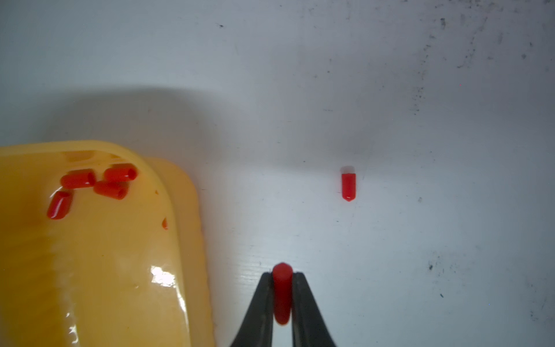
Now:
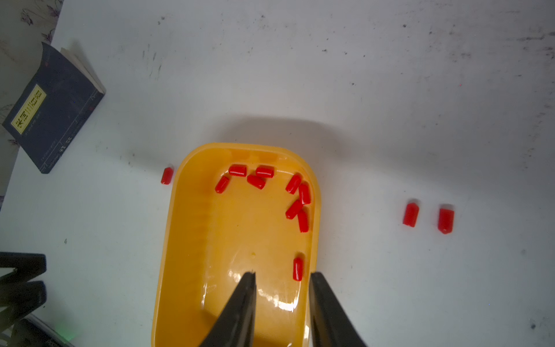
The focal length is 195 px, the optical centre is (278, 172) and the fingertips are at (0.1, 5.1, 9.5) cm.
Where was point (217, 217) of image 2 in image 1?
[66, 253]
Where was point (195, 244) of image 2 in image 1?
[42, 298]
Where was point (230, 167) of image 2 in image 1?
[64, 178]
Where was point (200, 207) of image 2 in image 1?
[32, 246]
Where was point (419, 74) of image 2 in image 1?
[302, 6]
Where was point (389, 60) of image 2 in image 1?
out of view
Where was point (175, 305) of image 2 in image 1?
out of view
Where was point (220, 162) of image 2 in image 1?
[46, 172]
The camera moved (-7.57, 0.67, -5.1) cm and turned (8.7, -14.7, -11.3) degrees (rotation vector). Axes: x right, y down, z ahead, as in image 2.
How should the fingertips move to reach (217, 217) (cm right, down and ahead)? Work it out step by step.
Match in image 1: (66, 253)
Lens distortion: small
With the camera's turn undone = (66, 253) rotated by (-8.7, 14.7, 11.3) degrees = (134, 235)
Parallax in x = 134 - 217 = -83 px
Pixels from centre = 134 - 278 = -144 px
Depth = (focal length · move right - pixels from centre · move ahead) / parallax = (195 · (-7.57) - (-144) · (-5.1)) / (-83) = (-1476.15 - 734.4) / (-83) = -2210.55 / (-83) = 26.6 cm
Right of the camera ≈ -8.2 cm
Down from the camera ≈ 5.7 cm
Offset = (right, down, depth) - fingertips = (-8.2, 5.7, 26.6) - (0.1, 5.1, 9.5) = (-8.3, 0.6, 17.1) cm
Is that point where the fingertips would close? no
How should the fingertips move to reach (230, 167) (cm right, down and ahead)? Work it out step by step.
Match in image 1: (64, 178)
Lens distortion: small
With the camera's turn undone = (64, 178) rotated by (-8.7, 14.7, 11.3) degrees = (151, 174)
Parallax in x = 151 - 230 = -79 px
Pixels from centre = 151 - 278 = -127 px
Depth = (focal length · move right - pixels from centre · move ahead) / parallax = (195 · (-7.57) - (-127) · (-5.1)) / (-79) = (-1476.15 - 647.7) / (-79) = -2123.85 / (-79) = 26.9 cm
Right of the camera = (x - centre x) · depth / focal length = (230 - 278) · 26.9 / 195 = -6.6 cm
Down from the camera = (y - centre y) · depth / focal length = (167 - 172) · 26.9 / 195 = -0.7 cm
Offset = (right, down, depth) - fingertips = (-6.6, -0.7, 26.9) - (0.1, 5.1, 9.5) = (-6.7, -5.8, 17.4) cm
Is that point where the fingertips would close? no
